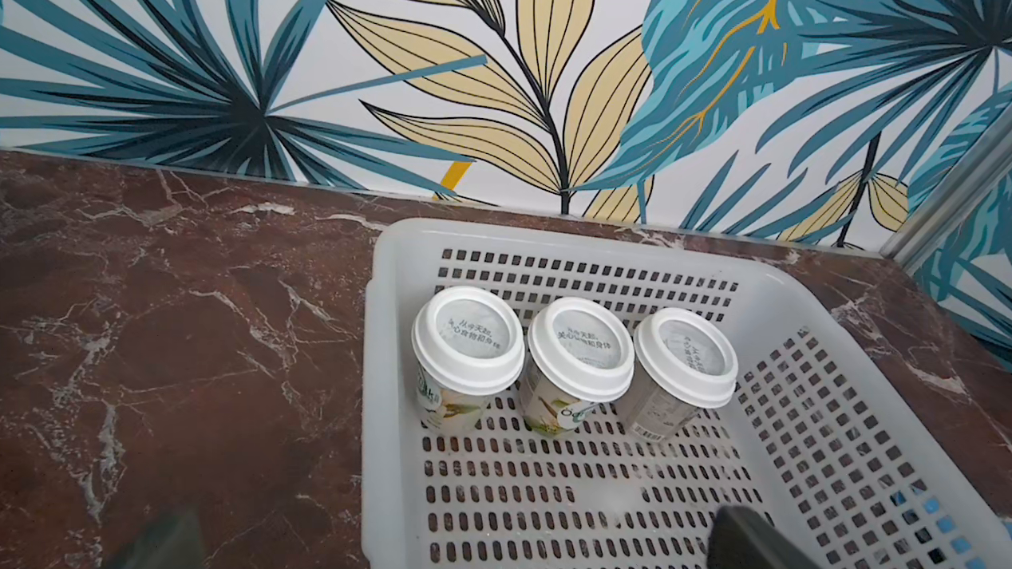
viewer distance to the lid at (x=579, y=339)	36.7 centimeters
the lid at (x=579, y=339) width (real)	6.9 centimeters
